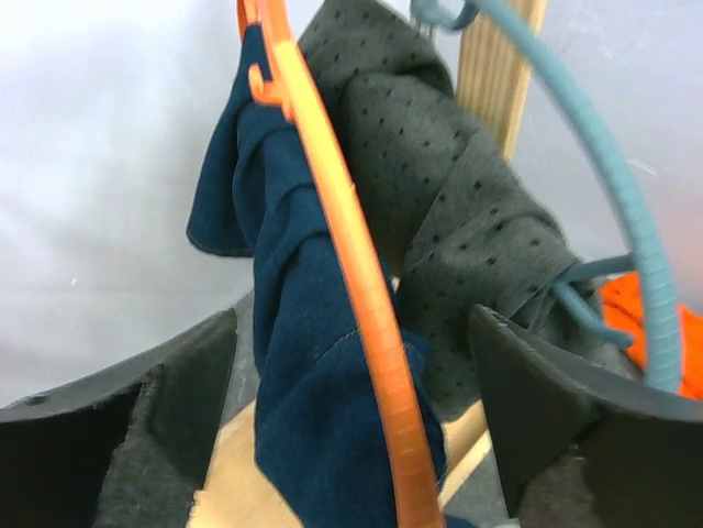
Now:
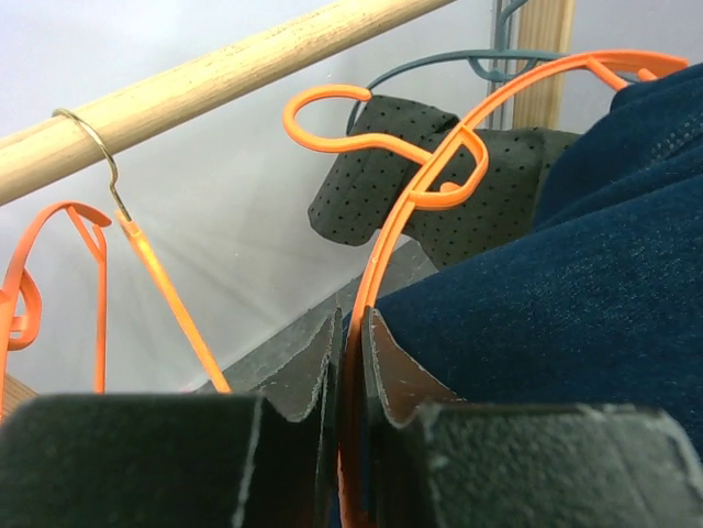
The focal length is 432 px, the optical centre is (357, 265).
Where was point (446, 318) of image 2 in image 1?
moved
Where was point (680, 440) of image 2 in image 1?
on the gripper
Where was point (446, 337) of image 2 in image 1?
moved
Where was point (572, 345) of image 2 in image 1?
moved
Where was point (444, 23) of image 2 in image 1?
out of view
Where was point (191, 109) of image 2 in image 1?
out of view
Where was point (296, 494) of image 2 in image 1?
on the gripper
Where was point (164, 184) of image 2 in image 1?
out of view
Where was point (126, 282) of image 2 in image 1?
out of view
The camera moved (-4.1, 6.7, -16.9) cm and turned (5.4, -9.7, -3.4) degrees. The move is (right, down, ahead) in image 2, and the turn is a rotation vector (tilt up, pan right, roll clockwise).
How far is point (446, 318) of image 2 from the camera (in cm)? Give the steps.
Same point in image 1: it moved, so can't triangulate
Depth ≈ 14.6 cm
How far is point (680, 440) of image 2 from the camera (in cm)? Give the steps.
Same point in image 1: it moves with the camera, so can't triangulate
Depth ≈ 3.3 cm
